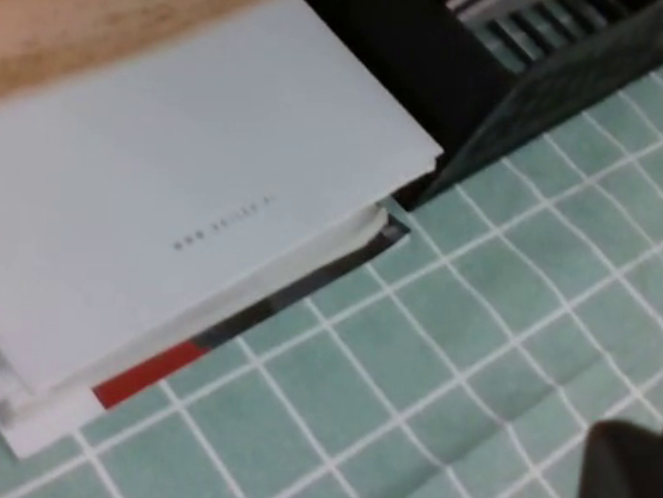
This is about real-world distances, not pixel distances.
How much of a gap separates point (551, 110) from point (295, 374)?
20.9 cm

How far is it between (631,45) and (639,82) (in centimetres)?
11.0

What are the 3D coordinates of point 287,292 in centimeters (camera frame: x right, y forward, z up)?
(-1.9, 43.3, -1.8)

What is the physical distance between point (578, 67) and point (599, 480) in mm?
397

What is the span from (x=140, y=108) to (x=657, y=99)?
0.359m

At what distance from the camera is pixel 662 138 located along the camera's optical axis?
0.614 m

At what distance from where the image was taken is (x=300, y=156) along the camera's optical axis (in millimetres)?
418

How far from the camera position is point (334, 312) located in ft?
1.444

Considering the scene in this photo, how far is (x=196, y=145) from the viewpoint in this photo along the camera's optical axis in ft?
1.308

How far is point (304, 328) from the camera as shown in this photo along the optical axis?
16.86 inches

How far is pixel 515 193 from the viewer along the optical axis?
1.752ft

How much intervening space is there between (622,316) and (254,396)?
0.207 metres

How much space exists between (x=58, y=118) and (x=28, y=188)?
0.036 metres

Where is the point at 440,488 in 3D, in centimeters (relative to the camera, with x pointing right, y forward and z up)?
(4.2, 41.4, -9.4)

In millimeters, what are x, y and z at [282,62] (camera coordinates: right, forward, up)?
(-21, 442, 81)

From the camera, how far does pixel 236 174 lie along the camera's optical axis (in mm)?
399

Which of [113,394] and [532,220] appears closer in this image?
[113,394]

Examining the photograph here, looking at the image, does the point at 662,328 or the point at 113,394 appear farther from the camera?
the point at 662,328

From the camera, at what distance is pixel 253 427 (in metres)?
0.393

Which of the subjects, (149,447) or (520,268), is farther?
(520,268)

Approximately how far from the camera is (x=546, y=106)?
0.510 m
